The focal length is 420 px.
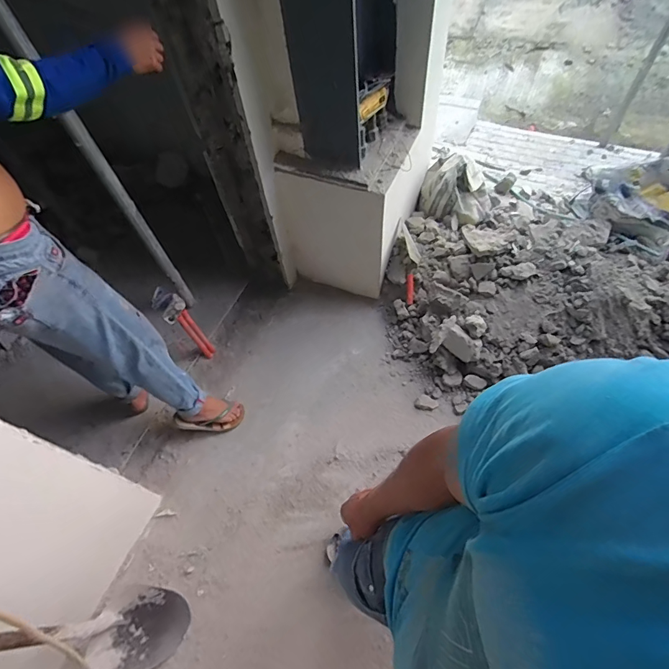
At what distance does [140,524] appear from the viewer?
1.381 meters

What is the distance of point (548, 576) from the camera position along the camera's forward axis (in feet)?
0.594

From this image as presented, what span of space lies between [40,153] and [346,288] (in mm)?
1379

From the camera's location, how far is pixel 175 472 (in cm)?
150.5

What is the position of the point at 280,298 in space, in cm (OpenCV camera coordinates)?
(-24.1, -15.8, 184.3)

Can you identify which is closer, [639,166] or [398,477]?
[398,477]

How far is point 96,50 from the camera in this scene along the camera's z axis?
823 mm

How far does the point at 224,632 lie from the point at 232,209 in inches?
55.45

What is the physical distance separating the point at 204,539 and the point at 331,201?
122.0 centimetres

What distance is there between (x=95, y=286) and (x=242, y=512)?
0.868 meters

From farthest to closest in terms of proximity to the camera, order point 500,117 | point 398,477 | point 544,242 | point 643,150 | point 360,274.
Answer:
point 500,117 → point 643,150 → point 360,274 → point 544,242 → point 398,477

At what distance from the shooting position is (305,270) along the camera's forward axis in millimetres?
1811

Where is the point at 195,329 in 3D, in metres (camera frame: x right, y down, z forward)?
(-0.528, -0.018, 1.583)

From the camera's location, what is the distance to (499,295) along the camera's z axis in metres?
1.497

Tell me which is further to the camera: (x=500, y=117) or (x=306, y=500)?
(x=500, y=117)

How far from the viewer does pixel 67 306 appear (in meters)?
0.970

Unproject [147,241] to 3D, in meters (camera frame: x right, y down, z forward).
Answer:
(-0.659, -0.328, 1.468)

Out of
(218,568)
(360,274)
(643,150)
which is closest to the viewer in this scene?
(218,568)

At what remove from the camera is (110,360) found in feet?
3.834

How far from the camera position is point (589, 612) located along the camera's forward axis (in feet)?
0.540

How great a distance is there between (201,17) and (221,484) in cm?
138.2

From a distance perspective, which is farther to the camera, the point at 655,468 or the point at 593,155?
the point at 593,155

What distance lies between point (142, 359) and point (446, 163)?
1.358 metres
